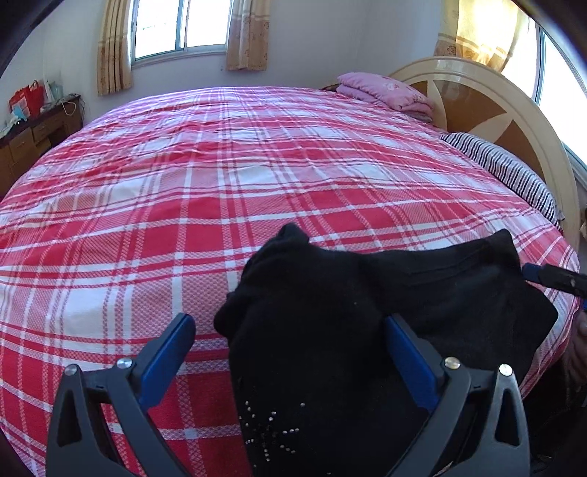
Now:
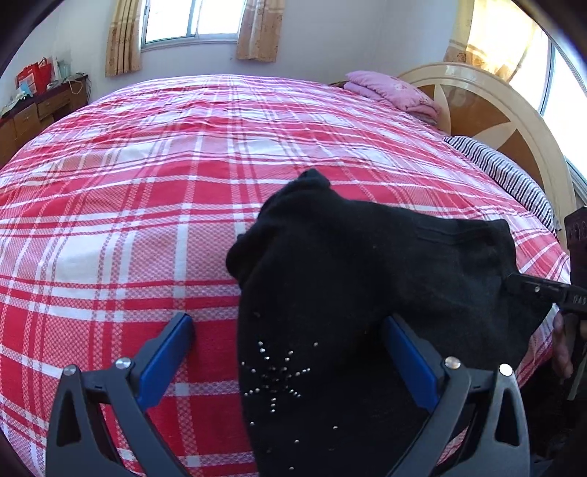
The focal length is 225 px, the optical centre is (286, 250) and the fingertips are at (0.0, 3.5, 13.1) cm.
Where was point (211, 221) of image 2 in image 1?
[204, 271]
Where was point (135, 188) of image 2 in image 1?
[129, 236]
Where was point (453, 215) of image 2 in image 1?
[454, 228]
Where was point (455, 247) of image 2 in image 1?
[455, 276]
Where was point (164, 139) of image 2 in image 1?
[154, 174]
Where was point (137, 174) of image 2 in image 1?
[129, 218]
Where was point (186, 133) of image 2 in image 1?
[175, 165]
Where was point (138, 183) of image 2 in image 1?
[130, 230]
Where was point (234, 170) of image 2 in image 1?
[225, 207]
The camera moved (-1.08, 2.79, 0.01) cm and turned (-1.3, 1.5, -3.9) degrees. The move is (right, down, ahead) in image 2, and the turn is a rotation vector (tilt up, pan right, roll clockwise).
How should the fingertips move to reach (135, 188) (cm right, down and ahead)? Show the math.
Match in image 1: (129, 236)
Lens distortion: too large to triangulate
Depth ≈ 16.0 cm
Right of the camera ≈ -13.3 cm
Down from the camera ≈ -5.4 cm
Offset = (right, down, depth) - fingertips = (-13.3, -5.4, 16.0) - (0.0, 3.5, 13.1) = (-13.3, -8.9, 2.9) cm
Would closing now pinch that exact spot? no
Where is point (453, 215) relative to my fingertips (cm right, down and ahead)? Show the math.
Match in image 1: (454, 228)
Lens distortion: too large to triangulate
Depth ≈ 22.7 cm
Right of the camera ≈ 21.4 cm
Down from the camera ≈ -4.4 cm
Offset = (right, down, depth) - fingertips = (21.4, -4.4, 22.7) - (0.0, 3.5, 13.1) = (21.4, -7.9, 9.6) cm
Would closing now pinch that exact spot? no
